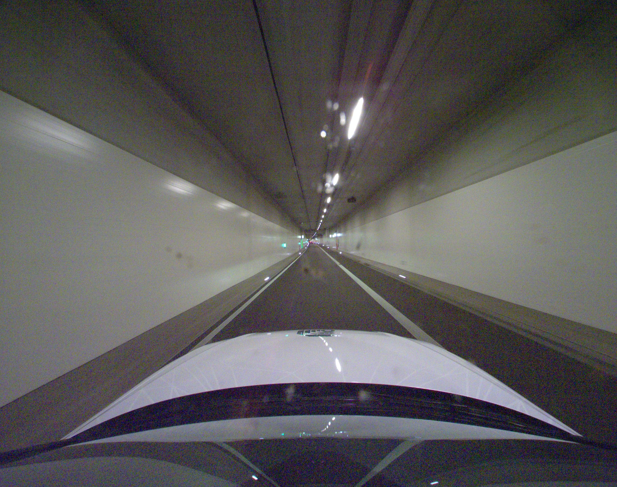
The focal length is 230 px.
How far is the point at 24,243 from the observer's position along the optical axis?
2.39 meters

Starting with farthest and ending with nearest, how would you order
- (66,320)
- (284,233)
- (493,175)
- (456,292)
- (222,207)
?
(284,233)
(222,207)
(456,292)
(493,175)
(66,320)

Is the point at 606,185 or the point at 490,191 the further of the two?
the point at 490,191

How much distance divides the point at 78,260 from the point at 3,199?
926 mm

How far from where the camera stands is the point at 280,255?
1960cm

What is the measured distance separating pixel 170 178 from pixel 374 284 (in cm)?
673

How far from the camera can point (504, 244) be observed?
554 centimetres

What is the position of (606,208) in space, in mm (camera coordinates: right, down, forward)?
(4536, -510, 3570)

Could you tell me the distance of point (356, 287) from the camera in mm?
7729

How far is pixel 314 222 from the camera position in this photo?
41.1 metres

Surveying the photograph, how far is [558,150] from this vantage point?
420 cm

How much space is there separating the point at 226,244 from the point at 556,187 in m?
8.27

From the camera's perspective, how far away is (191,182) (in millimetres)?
5745

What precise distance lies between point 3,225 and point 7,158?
660 millimetres

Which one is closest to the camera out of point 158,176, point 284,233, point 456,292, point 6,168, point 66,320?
point 6,168

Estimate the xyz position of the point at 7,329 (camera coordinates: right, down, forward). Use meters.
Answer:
(-2.92, 0.82, 2.21)

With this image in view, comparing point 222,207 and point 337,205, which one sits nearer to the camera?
point 222,207

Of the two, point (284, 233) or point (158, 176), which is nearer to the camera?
point (158, 176)

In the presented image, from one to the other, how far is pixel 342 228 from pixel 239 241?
28.3 m

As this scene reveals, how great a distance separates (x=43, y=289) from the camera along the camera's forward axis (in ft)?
8.29

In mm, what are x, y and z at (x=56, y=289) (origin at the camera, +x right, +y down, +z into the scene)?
(-2945, 541, 2649)

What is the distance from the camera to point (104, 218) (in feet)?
10.8

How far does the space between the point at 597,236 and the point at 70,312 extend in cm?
758
